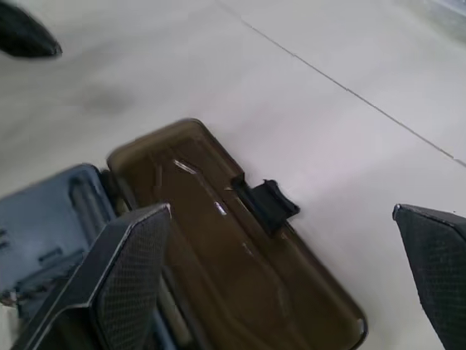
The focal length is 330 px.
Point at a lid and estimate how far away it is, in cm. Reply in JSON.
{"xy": [279, 321], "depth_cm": 17.3}
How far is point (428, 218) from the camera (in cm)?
8.5
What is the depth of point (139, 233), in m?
0.08
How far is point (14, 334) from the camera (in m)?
0.18
